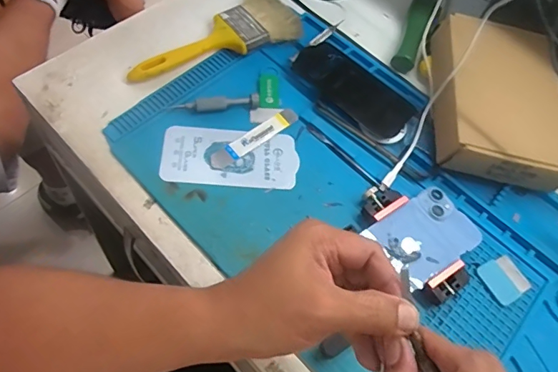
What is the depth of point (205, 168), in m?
0.50
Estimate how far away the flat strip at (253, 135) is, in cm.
51.3
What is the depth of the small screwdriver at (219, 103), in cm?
52.8
